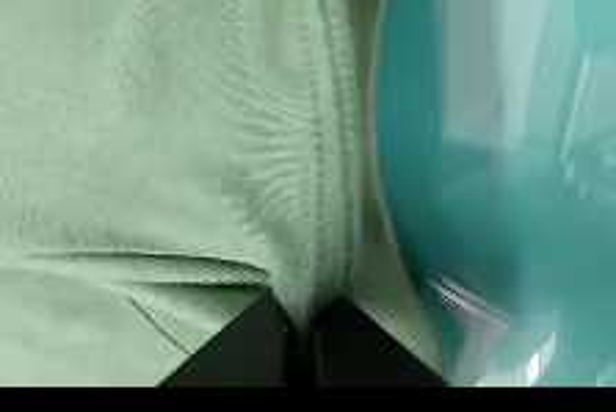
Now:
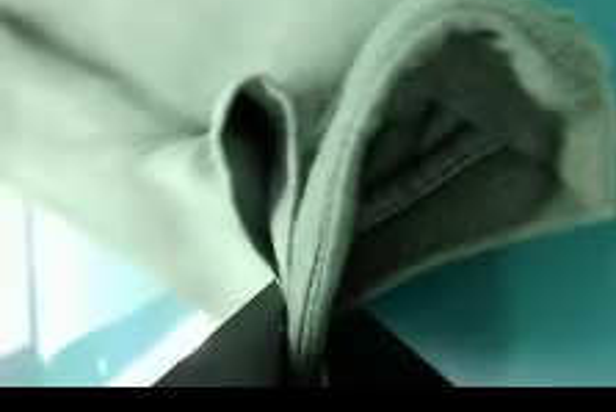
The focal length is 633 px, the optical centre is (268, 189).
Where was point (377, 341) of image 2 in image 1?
on the gripper
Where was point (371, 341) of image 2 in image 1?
on the gripper
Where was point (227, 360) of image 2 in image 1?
on the gripper
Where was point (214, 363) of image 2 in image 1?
on the gripper
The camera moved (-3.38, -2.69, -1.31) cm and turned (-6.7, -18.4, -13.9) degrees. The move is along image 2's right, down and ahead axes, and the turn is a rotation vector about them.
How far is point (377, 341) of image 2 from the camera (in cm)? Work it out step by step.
In image 1: it moves with the camera, so can't triangulate
Estimated depth ≈ 14.5 cm
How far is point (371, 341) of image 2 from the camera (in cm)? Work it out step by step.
In image 1: it moves with the camera, so can't triangulate
Estimated depth ≈ 14.4 cm
